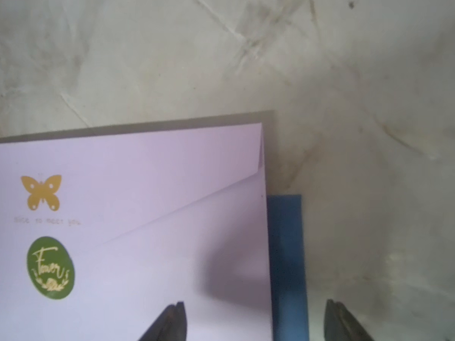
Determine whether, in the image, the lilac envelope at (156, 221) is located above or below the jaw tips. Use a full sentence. In the image, the lilac envelope at (156, 221) is above the jaw tips.
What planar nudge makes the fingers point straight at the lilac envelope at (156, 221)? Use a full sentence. To center the lilac envelope on the tool axis, the gripper moves 45 mm left and 19 mm up.
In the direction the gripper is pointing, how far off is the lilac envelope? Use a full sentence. Moving straight along its axis, the tool tip reaches the level of the lilac envelope after 29 mm.
